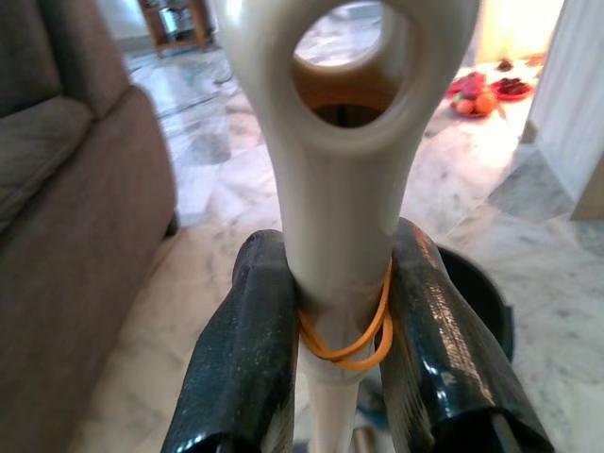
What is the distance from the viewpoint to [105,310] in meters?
0.784

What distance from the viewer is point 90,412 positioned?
0.828 meters

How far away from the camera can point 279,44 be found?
65 mm

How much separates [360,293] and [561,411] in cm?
86.5

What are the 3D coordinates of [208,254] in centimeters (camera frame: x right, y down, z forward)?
(-28.1, 8.3, 110.2)

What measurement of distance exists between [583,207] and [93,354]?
119.9 cm

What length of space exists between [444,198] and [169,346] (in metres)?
0.859

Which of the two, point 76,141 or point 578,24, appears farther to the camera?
point 578,24

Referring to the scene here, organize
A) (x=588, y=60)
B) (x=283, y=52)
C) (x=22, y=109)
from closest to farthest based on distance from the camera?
(x=283, y=52) < (x=22, y=109) < (x=588, y=60)

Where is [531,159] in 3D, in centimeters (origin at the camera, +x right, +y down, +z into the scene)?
(72.5, -21.3, 122.9)

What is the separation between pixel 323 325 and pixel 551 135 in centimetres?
128.5

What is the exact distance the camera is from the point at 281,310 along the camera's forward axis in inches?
2.52

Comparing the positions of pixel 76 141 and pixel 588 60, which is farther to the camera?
pixel 588 60

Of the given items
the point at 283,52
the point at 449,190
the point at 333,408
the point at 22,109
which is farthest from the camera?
the point at 449,190

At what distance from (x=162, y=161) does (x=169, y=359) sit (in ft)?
1.593

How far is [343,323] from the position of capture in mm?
78

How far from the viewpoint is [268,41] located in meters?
0.065

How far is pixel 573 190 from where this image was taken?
101.7cm

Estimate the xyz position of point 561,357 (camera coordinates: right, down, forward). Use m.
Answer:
(0.526, 0.273, 0.790)

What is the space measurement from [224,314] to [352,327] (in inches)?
1.14

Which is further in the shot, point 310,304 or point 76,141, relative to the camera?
point 76,141

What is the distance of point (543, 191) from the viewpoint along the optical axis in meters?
1.122

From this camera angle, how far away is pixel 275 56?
66 mm
